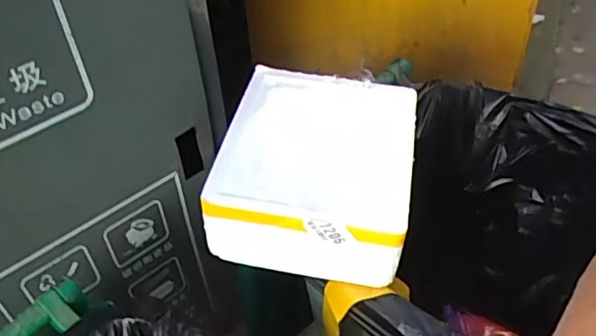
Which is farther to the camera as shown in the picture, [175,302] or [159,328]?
[175,302]

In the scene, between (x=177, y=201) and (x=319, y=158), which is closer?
(x=319, y=158)

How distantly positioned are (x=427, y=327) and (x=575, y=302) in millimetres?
317

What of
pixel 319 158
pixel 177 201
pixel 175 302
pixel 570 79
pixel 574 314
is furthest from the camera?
pixel 570 79

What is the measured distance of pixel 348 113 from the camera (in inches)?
28.77

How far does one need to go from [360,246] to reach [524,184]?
1.432ft

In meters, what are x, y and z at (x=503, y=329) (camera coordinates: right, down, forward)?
(0.420, 0.331, 1.152)

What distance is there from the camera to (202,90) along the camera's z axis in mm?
885

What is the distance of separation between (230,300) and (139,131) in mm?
447

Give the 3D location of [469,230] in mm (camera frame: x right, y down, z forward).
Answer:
(302, 110, 993)

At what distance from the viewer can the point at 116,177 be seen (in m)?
0.887

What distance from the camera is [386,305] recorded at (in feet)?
2.074

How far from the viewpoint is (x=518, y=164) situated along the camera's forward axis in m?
0.899

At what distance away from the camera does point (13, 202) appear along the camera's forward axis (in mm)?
845

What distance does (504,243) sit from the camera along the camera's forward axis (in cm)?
98.0

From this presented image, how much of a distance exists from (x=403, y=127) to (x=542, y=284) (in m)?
0.491

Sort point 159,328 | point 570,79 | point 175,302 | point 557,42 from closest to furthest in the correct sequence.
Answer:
point 159,328 < point 175,302 < point 570,79 < point 557,42

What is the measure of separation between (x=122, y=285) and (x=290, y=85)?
1.579 ft

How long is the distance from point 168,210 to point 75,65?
0.322 m

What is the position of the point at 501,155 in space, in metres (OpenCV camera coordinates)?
(0.330, -0.020, 0.912)

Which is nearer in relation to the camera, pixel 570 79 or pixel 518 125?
pixel 518 125

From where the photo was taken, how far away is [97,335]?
62.1 centimetres

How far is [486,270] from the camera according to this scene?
40.09 inches
